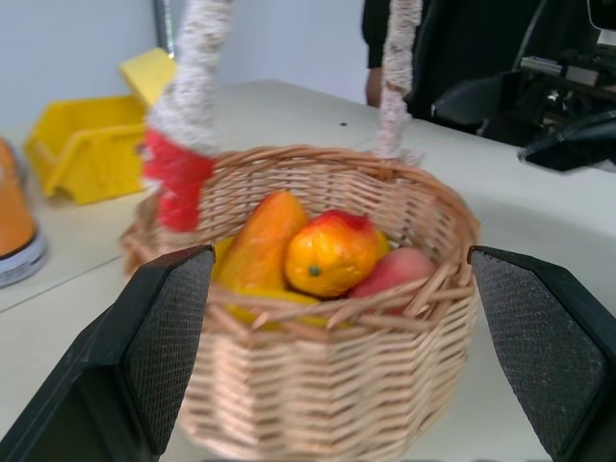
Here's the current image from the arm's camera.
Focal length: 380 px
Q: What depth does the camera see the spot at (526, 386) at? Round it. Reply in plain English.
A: Looks like 8cm.
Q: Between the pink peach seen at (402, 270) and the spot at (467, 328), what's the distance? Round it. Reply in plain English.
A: Around 5cm, point to point.
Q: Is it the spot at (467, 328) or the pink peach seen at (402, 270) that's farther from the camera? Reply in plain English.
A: The pink peach seen at (402, 270) is more distant.
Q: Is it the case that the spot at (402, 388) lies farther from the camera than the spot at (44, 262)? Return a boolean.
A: false
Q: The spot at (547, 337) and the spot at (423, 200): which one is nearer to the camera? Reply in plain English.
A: The spot at (547, 337) is closer to the camera.
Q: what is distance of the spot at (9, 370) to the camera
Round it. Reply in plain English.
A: Its depth is about 23cm.
